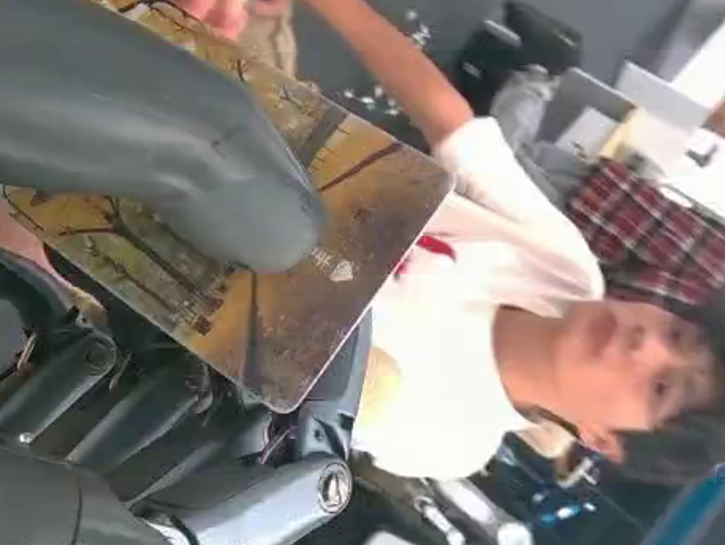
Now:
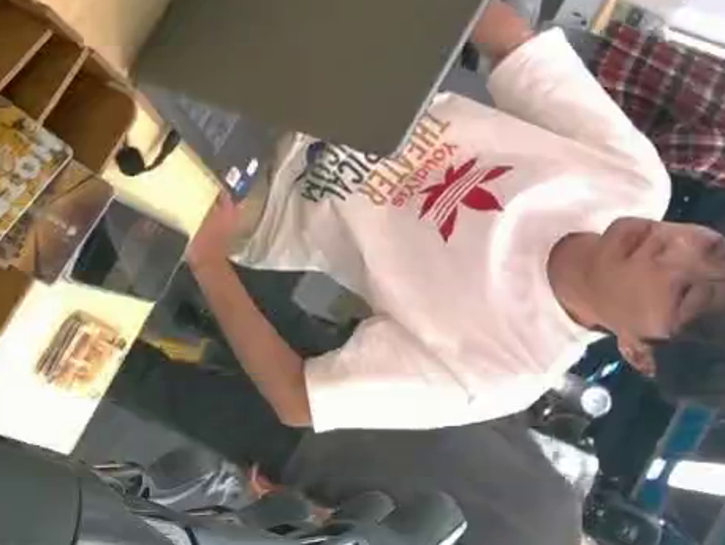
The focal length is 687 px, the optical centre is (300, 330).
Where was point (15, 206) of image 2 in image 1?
out of view
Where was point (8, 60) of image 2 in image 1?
out of view
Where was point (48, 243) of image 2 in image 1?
out of view
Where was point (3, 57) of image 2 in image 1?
out of view
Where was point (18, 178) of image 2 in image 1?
out of view
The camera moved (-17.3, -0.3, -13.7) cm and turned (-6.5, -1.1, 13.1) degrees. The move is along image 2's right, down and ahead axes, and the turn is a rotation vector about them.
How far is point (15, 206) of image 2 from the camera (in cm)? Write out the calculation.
In image 1: out of view, so can't triangulate
Depth ≈ 28.8 cm
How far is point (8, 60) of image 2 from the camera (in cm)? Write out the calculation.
In image 1: out of view, so can't triangulate
Depth ≈ 28.4 cm
